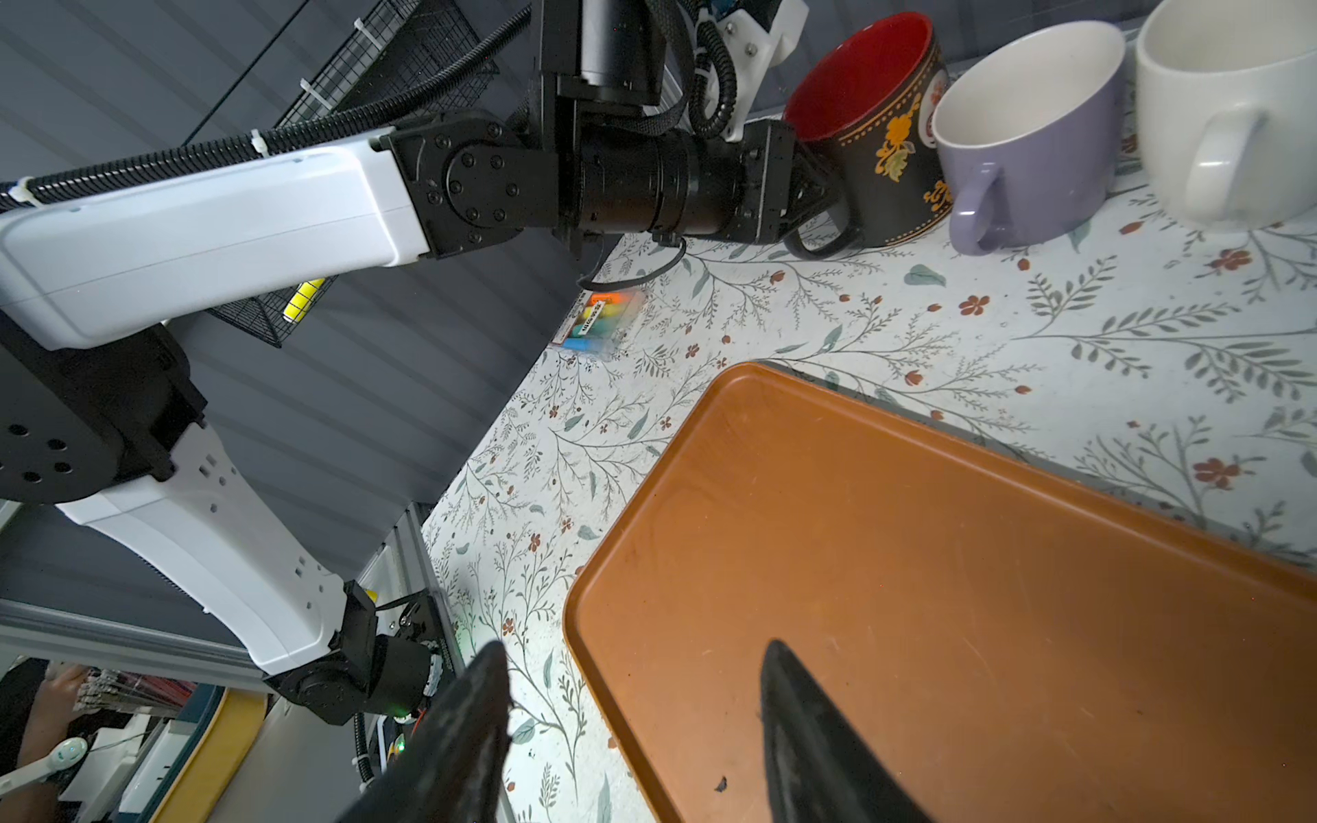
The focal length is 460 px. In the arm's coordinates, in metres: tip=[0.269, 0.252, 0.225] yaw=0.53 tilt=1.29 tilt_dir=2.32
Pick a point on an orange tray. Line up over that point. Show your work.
Orange tray: pixel (1063, 658)
Where the gripper would land: (896, 771)
Offset right in the picture ≈ 0.082 m
Offset up in the picture ≈ 0.032 m
Picture right, in the arm's axes = (cos(yaw), sin(yaw)) = (cos(0.53), sin(0.53)) = (0.863, 0.506)
Picture up, in the arm's axes = (-sin(yaw), cos(yaw)) = (-0.506, 0.863)
Move = offset right * picture right + offset up * picture up = 0.082 * (0.863, 0.506) + 0.032 * (-0.506, 0.863) = (0.055, 0.069) m
New position = tip + move = (0.269, 0.252) + (0.055, 0.069) = (0.324, 0.321) m
Distance to move = sqrt(0.055^2 + 0.069^2) = 0.088 m
Lined up already (within 0.02 m)? 0.088 >= 0.02, so no
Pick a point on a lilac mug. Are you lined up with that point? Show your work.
Lilac mug: pixel (1058, 144)
Where the gripper would land: (896, 771)
Offset right in the picture ≈ 0.193 m
Offset up in the picture ≈ 0.236 m
Picture right, in the arm's axes = (cos(yaw), sin(yaw)) = (cos(0.53), sin(0.53)) = (0.863, 0.506)
Picture up, in the arm's axes = (-sin(yaw), cos(yaw)) = (-0.506, 0.863)
Move = offset right * picture right + offset up * picture up = 0.193 * (0.863, 0.506) + 0.236 * (-0.506, 0.863) = (0.047, 0.301) m
New position = tip + move = (0.269, 0.252) + (0.047, 0.301) = (0.316, 0.553) m
Distance to move = sqrt(0.047^2 + 0.301^2) = 0.305 m
Lined up (within 0.02 m)? 0.305 >= 0.02, so no
